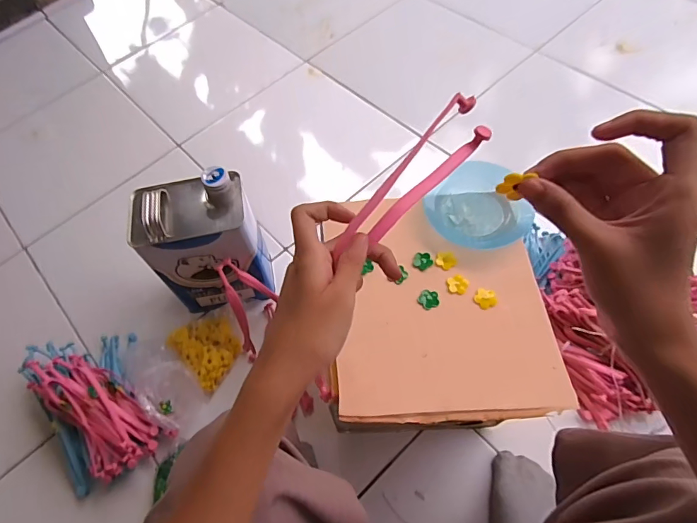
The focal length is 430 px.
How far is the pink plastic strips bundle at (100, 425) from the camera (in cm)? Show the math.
Opposite edges: (28, 360), (114, 478)
Real size ≈ 22.5 cm
Apparent size = √((114 − 28)² + (478 − 360)²) = 146 px
Depth = focal length × real size / apparent size = 430 × 22.5 / 146 = 66.3 cm
